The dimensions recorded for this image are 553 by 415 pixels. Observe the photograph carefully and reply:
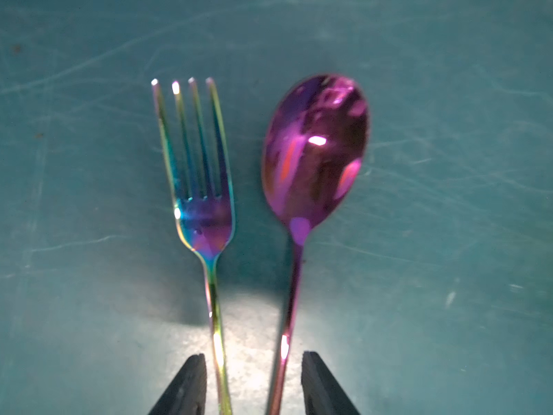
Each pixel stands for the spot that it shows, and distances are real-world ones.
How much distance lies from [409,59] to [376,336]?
12.3 centimetres

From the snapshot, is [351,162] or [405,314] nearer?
[351,162]

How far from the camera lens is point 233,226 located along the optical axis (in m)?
0.097

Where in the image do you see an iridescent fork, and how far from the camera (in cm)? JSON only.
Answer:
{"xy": [200, 202], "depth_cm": 9.3}

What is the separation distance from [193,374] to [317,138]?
8.9cm

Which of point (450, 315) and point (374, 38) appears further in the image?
point (450, 315)

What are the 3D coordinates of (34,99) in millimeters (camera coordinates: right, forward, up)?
(-93, 81, 39)

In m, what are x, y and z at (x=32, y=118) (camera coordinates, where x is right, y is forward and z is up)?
(-0.095, 0.082, 0.032)

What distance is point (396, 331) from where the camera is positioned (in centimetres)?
12.7

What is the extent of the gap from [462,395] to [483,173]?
122mm

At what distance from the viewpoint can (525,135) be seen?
12.0 centimetres

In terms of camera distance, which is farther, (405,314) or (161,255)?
(405,314)

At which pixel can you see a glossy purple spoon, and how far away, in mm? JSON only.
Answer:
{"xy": [315, 155], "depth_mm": 89}

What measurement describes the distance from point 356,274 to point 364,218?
2.6 centimetres

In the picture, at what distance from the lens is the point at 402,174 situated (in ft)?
0.366

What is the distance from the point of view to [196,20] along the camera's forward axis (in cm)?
8.7

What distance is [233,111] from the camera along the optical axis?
0.094 metres

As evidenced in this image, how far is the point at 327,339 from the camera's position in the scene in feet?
0.395

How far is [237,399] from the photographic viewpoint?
0.117 m
